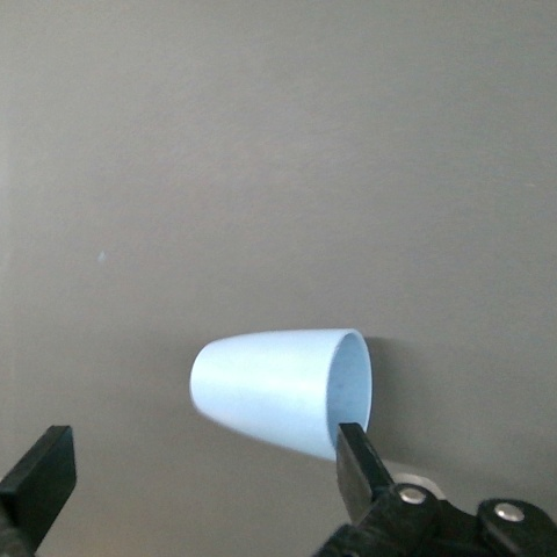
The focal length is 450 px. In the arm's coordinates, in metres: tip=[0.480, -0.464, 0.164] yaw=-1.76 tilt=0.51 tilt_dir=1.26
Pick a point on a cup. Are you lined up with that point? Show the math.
Cup: at (277, 388)
Spot straight below the gripper: (300, 391)
Error right in the image: about -0.015 m
Error up in the image: about -0.001 m
Image right, in the arm's axes = (cos(yaw), sin(yaw)) = (cos(-1.76), sin(-1.76)) = (-0.188, -0.982)
Image up, in the arm's axes = (-sin(yaw), cos(yaw)) = (0.982, -0.188)
Move = error right * image right + error up * image up = -0.015 * (-0.188, -0.982) + (-0.001) * (0.982, -0.188) = (0.002, 0.015) m
Target = tip + move = (0.480, -0.464) + (0.002, 0.015) = (0.482, -0.449) m
Distance to move = sqrt(0.002^2 + 0.015^2) = 0.015 m
Lined up (within 0.02 m)? 0.015 < 0.02, so yes
